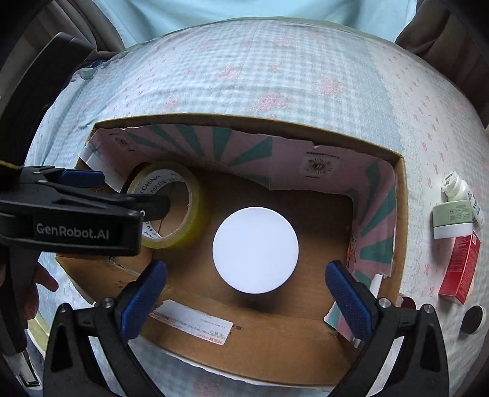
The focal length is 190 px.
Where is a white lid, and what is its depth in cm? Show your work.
Location: (255, 247)
Opposite edges: (212, 250), (298, 250)
Span in the image = 298 - 212 = 86 px
Physical span ≈ 6.6 cm
Depth = focal length × physical span / span in the image = 190 × 6.6 / 86 = 14.6 cm
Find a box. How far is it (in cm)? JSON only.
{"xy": [281, 341], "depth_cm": 11.8}
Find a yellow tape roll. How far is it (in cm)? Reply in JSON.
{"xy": [160, 174], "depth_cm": 19.6}
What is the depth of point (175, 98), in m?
0.262
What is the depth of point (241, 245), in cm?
14.1
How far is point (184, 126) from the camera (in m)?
0.136
